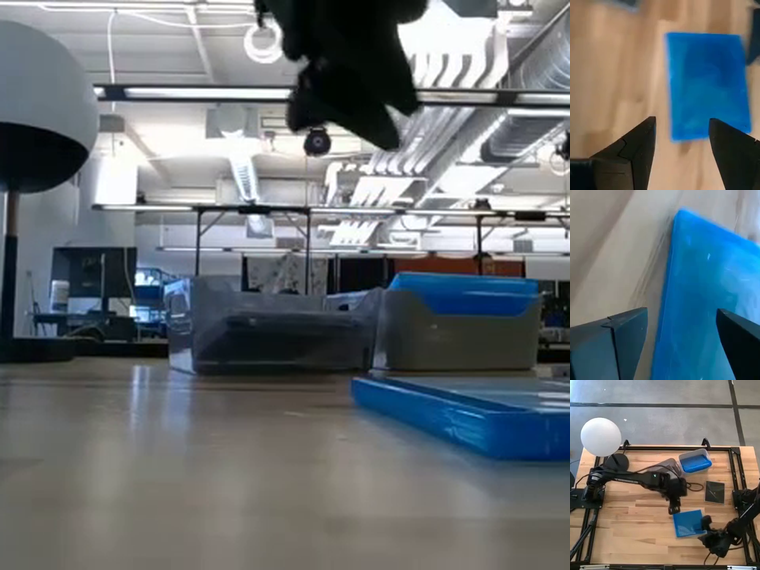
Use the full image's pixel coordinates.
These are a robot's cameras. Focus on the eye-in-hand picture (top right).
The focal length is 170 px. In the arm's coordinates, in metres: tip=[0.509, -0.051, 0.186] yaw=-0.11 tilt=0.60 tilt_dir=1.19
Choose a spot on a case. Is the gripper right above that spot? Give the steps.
Case: at (707, 85)
Going straight down, the gripper lands at: (657, 132)
Offset right in the image: about 0.085 m
Offset up in the image: about 0.081 m
Image right, in the arm's axes = (cos(yaw), sin(yaw)) = (cos(-0.11), sin(-0.11)) = (0.994, -0.110)
Image up, in the arm's axes = (-sin(yaw), cos(yaw)) = (0.110, 0.994)
Move = offset right * image right + offset up * image up = 0.085 * (0.994, -0.110) + 0.081 * (0.110, 0.994) = (0.093, 0.071) m
Target = tip + move = (0.509, -0.051) + (0.093, 0.071) = (0.602, 0.020) m
Length of the move = sqrt(0.093^2 + 0.071^2) = 0.117 m
Lined up (within 0.02 m)? 0.117 >= 0.02, so no
